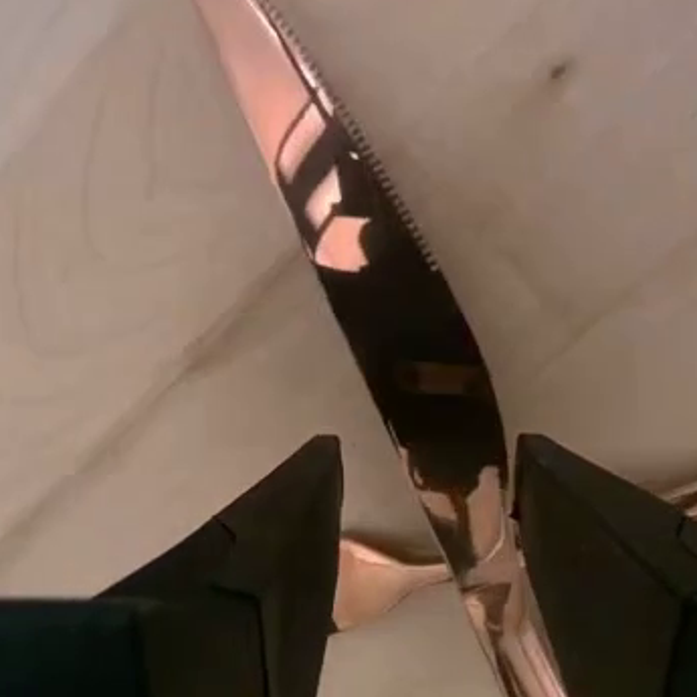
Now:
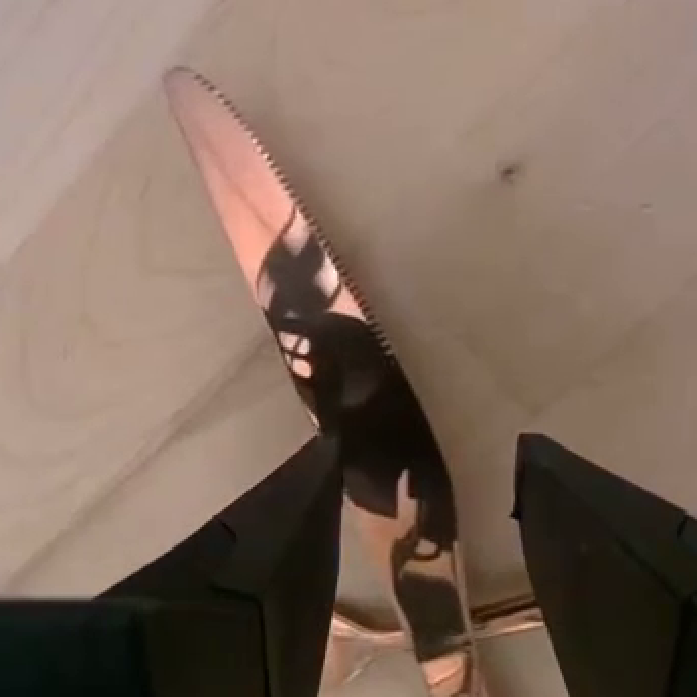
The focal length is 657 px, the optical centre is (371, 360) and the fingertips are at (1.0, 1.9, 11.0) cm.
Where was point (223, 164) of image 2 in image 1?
[250, 55]
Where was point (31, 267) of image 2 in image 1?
[21, 184]
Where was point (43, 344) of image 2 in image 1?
[38, 272]
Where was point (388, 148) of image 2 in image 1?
[428, 42]
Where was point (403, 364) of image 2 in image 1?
[447, 277]
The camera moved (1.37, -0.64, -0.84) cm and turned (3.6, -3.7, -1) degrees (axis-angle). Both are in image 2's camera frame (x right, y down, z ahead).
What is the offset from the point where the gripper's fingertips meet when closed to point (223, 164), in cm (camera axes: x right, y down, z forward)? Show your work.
In image 1: (250, 55)
Lens distortion: small
Corrected for the turn = (250, 55) rotated by (-3.6, 3.7, 1) degrees = (301, 105)
Disparity in x = 301 − 223 = 78 px
Pixels from centre = 301 − 371 = -70 px
Depth = (focal length × move right − pixels from centre × move ahead) ÷ disparity = (657 × 1.37 − (-70) × (-0.84)) ÷ 78 = (900.09 − 58.8) ÷ 78 = 841.29 ÷ 78 = 10.8 cm
Right of the camera = (x − centre x) × depth ÷ focal length = (223 − 371) × 10.8 ÷ 657 = -2.4 cm
Down from the camera = (y − centre y) × depth ÷ focal length = (164 − 360) × 10.8 ÷ 657 = -3.2 cm
Offset = (right, down, depth) − fingertips = (-2.4, -3.2, 10.8) − (1.0, 1.9, 11.0) = (-3.4, -5.1, -0.2) cm
Between the fingers? no
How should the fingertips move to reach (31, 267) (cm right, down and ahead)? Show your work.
In image 1: (21, 184)
Lens distortion: small
Corrected for the turn = (21, 184) rotated by (-3.6, 3.7, 1) degrees = (81, 227)
Disparity in x = 81 − 31 = 50 px
Pixels from centre = 81 − 371 = -290 px
Depth = (focal length × move right − pixels from centre × move ahead) ÷ disparity = (657 × 1.37 − (-290) × (-0.84)) ÷ 50 = (900.09 − 243.6) ÷ 50 = 656.49 ÷ 50 = 13.1 cm
Right of the camera = (x − centre x) × depth ÷ focal length = (31 − 371) × 13.1 ÷ 657 = -6.8 cm
Down from the camera = (y − centre y) × depth ÷ focal length = (267 − 360) × 13.1 ÷ 657 = -1.9 cm
Offset = (right, down, depth) − fingertips = (-6.8, -1.9, 13.1) − (1.0, 1.9, 11.0) = (-7.8, -3.8, 2.1) cm
Between the fingers? no
